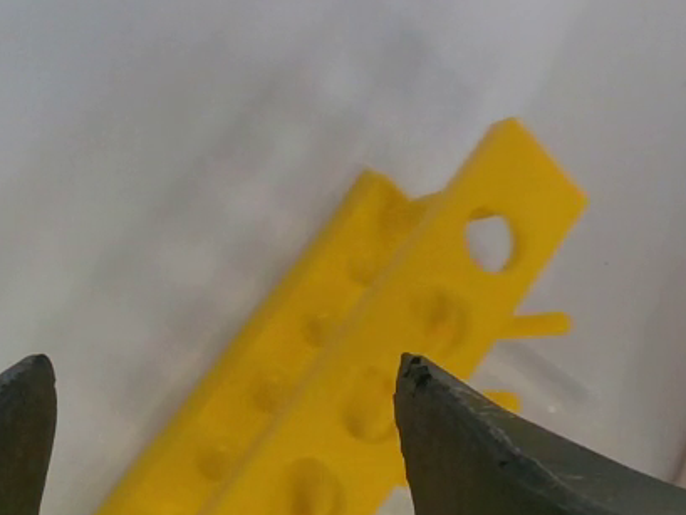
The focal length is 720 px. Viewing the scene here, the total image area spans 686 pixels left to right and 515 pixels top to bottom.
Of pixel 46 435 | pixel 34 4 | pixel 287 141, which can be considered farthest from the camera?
pixel 287 141

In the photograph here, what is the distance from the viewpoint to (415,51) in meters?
0.334

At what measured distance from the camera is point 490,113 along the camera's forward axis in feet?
1.147

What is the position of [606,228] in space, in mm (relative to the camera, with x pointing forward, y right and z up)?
(373, 125, 13)

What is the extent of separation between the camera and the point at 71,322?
25.0cm

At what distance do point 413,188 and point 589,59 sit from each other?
12.6 centimetres

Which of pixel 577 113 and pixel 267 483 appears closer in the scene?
pixel 267 483

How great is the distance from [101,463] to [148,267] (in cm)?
7.5

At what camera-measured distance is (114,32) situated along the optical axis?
271 millimetres

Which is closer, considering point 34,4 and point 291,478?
point 291,478

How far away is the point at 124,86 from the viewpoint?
0.271 metres

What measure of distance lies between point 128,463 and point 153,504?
0.019m

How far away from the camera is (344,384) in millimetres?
200

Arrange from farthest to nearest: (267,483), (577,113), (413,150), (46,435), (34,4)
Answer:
(577,113), (413,150), (34,4), (267,483), (46,435)

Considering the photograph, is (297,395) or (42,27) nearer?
(297,395)

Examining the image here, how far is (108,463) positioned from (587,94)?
0.285 metres

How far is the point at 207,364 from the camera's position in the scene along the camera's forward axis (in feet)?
0.893

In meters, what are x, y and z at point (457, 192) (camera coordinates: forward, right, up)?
(0.224, 0.033, 0.019)

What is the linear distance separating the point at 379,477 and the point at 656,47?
0.303 meters

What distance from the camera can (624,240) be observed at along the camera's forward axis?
0.377 metres

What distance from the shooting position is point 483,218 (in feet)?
0.764

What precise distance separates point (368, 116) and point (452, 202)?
10.8 centimetres

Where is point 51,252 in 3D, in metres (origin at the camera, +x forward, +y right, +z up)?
(0.250, -0.106, 0.002)
